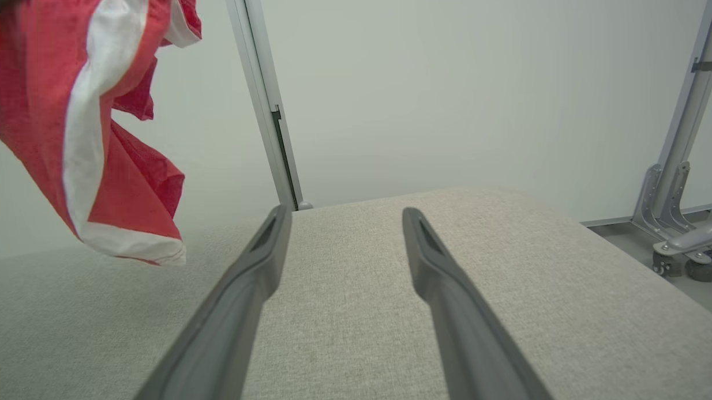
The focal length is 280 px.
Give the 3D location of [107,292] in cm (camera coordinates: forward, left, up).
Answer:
(31.1, 28.8, -10.7)

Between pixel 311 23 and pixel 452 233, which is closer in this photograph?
pixel 452 233

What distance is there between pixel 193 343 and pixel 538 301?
0.272 metres

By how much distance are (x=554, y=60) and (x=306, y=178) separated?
640mm

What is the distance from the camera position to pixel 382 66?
0.617 m

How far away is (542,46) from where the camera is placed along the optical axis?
615 mm

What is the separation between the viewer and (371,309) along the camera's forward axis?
0.252 m

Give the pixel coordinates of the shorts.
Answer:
[34,81]

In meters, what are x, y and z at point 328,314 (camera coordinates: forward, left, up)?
(0.252, 0.025, -0.103)

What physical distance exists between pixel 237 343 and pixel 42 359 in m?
0.334

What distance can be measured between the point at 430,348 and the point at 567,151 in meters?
0.754

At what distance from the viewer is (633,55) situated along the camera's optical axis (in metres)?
0.632

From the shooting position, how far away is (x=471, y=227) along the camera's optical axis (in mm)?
351

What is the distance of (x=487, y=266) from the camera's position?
28.6cm

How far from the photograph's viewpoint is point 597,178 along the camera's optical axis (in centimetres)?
77.0

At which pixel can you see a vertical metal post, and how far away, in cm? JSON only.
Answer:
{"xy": [266, 110], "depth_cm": 64.7}

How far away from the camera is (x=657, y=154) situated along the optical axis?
750 millimetres

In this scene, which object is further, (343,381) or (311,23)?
(311,23)

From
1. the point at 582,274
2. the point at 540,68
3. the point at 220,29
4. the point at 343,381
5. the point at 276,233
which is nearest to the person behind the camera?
the point at 276,233
